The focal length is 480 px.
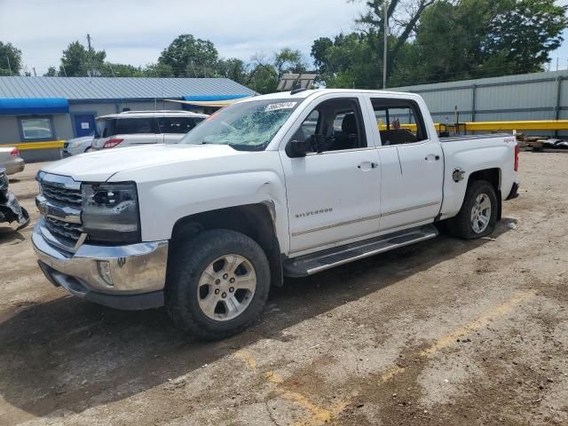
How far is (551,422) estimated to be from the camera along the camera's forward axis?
8.98ft

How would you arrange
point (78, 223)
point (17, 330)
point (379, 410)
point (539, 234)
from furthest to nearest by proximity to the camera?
point (539, 234) → point (17, 330) → point (78, 223) → point (379, 410)

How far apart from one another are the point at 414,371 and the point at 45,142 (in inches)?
1007

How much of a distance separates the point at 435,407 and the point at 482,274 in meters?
2.56

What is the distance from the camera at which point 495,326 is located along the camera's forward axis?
392 centimetres

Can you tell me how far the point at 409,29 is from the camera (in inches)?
1740

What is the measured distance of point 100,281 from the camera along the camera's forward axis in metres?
3.38

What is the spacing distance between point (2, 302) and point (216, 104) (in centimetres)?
2259

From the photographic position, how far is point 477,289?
15.4 feet

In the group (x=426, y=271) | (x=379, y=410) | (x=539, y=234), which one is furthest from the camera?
(x=539, y=234)

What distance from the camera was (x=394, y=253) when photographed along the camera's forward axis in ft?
19.8

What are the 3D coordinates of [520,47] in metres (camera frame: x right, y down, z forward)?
(19.43, -13.60, 39.06)

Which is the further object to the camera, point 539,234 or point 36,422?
point 539,234

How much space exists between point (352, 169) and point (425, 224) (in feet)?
5.31

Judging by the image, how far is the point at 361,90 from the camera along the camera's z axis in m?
4.98

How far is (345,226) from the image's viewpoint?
181 inches

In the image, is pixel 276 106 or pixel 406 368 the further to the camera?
pixel 276 106

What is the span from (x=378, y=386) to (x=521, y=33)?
43.2 metres

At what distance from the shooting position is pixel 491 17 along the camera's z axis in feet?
125

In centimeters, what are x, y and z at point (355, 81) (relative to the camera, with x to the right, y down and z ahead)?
(714, -1317, 4750)

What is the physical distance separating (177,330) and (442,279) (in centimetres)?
279

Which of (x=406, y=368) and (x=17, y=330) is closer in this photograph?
(x=406, y=368)

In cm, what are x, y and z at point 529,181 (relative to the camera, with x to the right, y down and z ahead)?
(544, -70, 1054)
